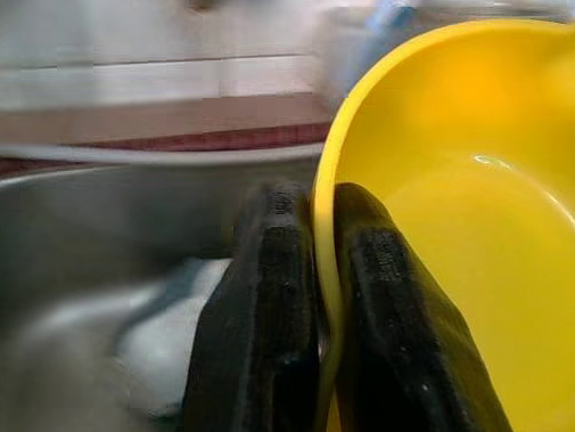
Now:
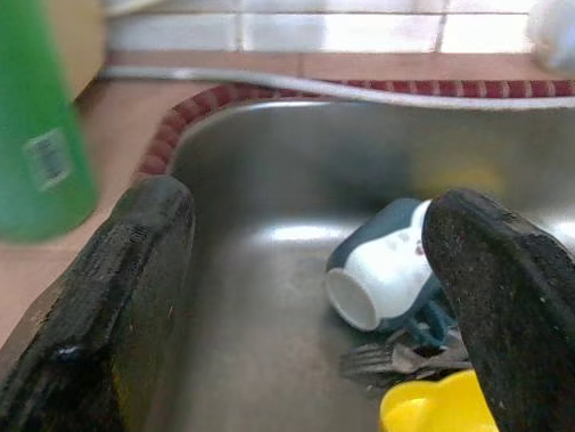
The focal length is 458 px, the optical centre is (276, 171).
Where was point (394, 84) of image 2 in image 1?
[167, 142]
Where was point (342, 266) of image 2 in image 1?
[117, 354]
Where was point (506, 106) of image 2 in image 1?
[282, 155]
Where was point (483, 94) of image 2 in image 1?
[258, 142]
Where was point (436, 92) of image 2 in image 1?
[211, 146]
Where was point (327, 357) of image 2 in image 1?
out of view
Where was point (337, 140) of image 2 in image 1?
[115, 206]
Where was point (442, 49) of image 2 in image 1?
[230, 93]
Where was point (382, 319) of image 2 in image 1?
[166, 405]
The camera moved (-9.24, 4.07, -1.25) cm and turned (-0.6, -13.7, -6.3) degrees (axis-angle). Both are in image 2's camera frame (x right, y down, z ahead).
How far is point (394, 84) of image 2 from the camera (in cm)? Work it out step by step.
Same point in image 1: (167, 142)
Lens distortion: small
With the camera's turn undone = (167, 142) rotated by (0.6, 13.7, 6.3) degrees = (282, 132)
Disparity in x = 282 - 394 = -112 px
Pixels from centre = 282 - 276 = 6 px
Depth = (focal length · move right - pixels from centre · move ahead) / disparity = (458 · (-9.24) - 6 · (-1.25)) / (-112) = (-4231.92 - (-7.5)) / (-112) = -4224.42 / (-112) = 37.7 cm
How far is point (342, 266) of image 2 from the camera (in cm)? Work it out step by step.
Same point in image 1: (117, 354)
Lens distortion: small
With the camera's turn undone = (117, 354) rotated by (0.6, 13.7, 6.3) degrees = (215, 327)
Disparity in x = 215 - 342 = -127 px
Pixels from centre = 215 - 276 = -61 px
Depth = (focal length · move right - pixels from centre · move ahead) / disparity = (458 · (-9.24) - (-61) · (-1.25)) / (-127) = (-4231.92 - 76.25) / (-127) = -4308.17 / (-127) = 33.9 cm
